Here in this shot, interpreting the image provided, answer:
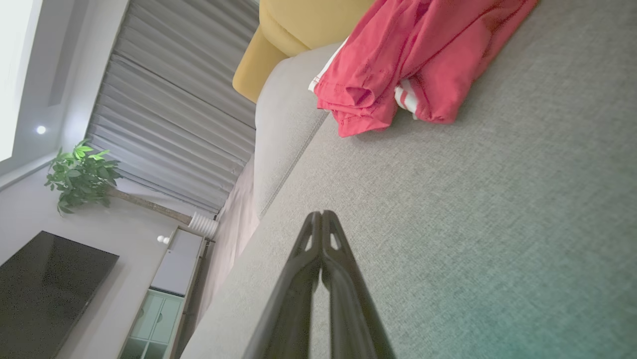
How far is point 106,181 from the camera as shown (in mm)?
2979

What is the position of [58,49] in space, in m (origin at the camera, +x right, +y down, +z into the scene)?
(-2.777, -1.599, 2.413)

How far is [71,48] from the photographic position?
8.473 feet

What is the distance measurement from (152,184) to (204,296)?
226.5 centimetres

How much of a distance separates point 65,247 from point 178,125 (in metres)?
1.978

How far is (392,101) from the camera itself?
18.3 cm

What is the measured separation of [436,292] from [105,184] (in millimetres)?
3972

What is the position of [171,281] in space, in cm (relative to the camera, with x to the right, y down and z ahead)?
(-146.5, 81.1, 239.9)

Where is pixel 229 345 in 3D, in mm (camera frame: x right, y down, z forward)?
(-115, 187, 311)

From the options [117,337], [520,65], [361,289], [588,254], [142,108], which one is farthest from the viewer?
[142,108]

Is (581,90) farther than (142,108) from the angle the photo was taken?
No

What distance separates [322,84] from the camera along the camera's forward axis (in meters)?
0.276

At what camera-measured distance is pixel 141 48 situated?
2.962m

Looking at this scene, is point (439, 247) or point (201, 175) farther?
point (201, 175)

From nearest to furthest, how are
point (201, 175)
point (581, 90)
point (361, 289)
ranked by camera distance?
point (361, 289)
point (581, 90)
point (201, 175)

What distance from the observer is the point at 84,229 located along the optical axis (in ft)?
8.629

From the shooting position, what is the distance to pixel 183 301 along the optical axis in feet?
7.587

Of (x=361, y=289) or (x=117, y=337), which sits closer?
(x=361, y=289)

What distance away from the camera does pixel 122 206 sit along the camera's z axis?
10.509ft

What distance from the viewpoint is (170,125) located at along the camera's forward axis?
11.272 feet

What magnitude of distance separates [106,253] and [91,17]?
2663mm

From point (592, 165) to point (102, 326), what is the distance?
117.41 inches

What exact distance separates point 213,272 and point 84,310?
108.3cm
